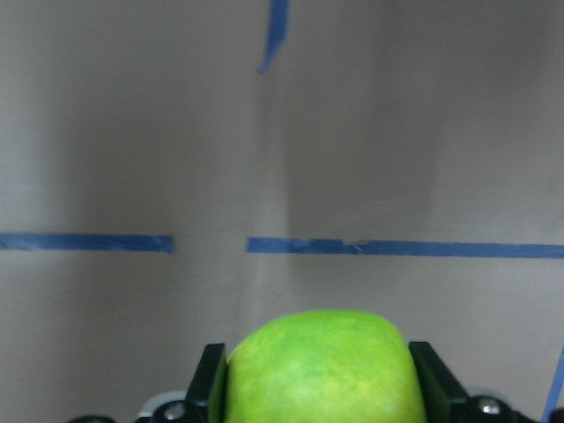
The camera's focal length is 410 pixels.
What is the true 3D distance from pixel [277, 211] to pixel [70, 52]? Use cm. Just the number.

13.4

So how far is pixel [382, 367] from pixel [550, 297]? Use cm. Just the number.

22.1

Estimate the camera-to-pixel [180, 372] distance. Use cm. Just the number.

26.1

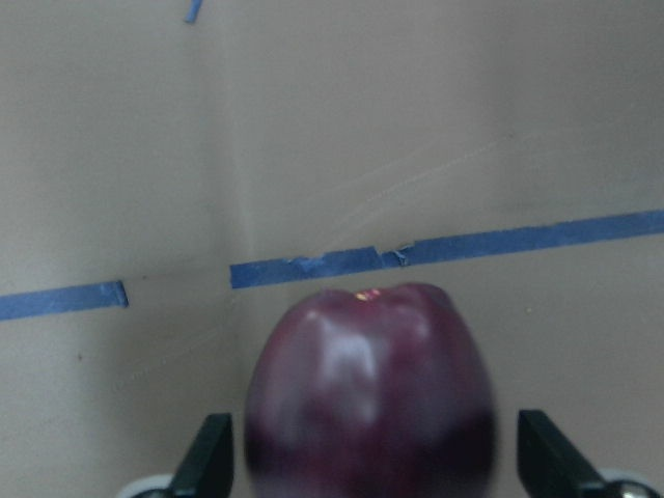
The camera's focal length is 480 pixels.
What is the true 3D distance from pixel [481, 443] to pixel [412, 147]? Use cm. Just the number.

12.2

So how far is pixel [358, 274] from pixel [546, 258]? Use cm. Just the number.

7.8

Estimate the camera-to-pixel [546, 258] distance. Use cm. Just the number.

19.9

